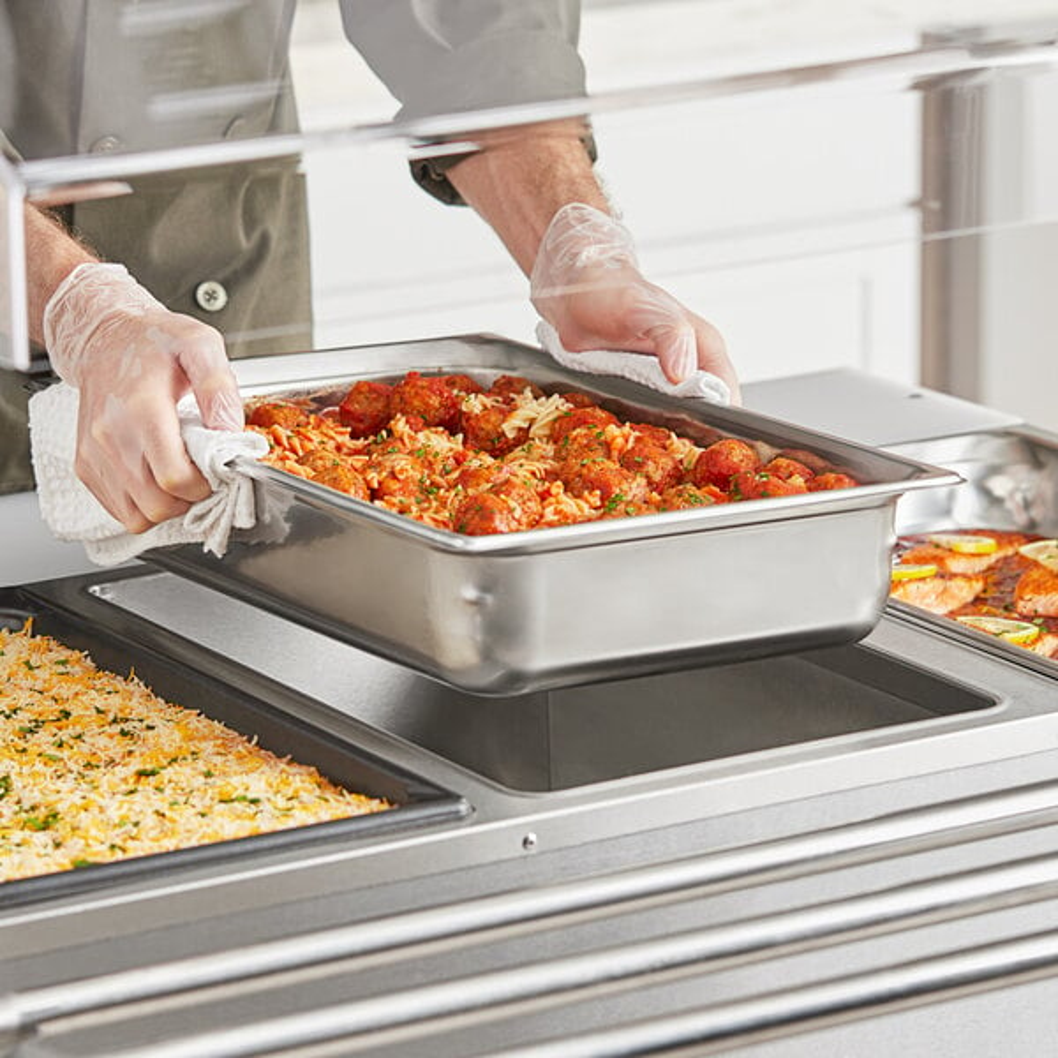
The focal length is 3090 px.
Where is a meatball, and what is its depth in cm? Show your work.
Pixel: (498, 510)
Endpoints: (452, 521), (538, 501)
Span in pixels = √((538 − 452)² + (521 − 501)²) = 88 px
Physical span ≈ 5.4 cm
Distance = focal length × physical span / span in pixels = 3090 × 5.4 / 88 = 189.6 cm
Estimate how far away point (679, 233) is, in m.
1.879
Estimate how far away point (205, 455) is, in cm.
188.0
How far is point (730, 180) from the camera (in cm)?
187.1
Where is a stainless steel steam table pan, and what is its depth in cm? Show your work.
Pixel: (565, 568)
Endpoints: (156, 554), (889, 561)
Span in pixels = √((889 − 156)² + (561 − 554)²) = 733 px
Physical span ≈ 43.4 cm
Distance = focal length × physical span / span in pixels = 3090 × 43.4 / 733 = 183.0 cm
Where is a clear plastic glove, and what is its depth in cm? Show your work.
Pixel: (136, 390)
Endpoints: (101, 267), (171, 517)
Span in pixels = √((171 − 101)² + (517 − 267)²) = 260 px
Physical span ≈ 16.3 cm
Distance = focal length × physical span / span in pixels = 3090 × 16.3 / 260 = 193.7 cm
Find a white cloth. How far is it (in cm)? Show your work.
Pixel: (108, 529)
Endpoints: (34, 468), (253, 503)
Span in pixels = √((253 − 34)² + (503 − 468)²) = 222 px
Physical span ≈ 14.4 cm
Distance = focal length × physical span / span in pixels = 3090 × 14.4 / 222 = 200.4 cm
